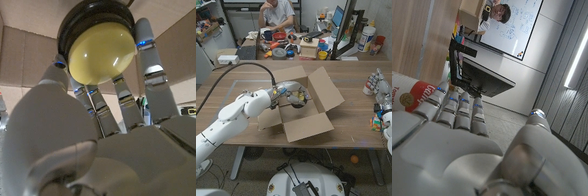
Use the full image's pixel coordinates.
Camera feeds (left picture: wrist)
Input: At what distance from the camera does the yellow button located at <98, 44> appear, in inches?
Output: 4.3 in
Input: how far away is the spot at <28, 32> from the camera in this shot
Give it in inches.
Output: 7.9 in
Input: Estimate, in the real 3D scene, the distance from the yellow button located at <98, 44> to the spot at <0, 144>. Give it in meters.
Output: 0.848 m
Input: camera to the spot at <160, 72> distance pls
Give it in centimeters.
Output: 10.4 cm
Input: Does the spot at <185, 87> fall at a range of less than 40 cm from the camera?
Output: Yep
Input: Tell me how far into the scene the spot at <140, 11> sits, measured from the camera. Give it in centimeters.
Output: 20.3 cm
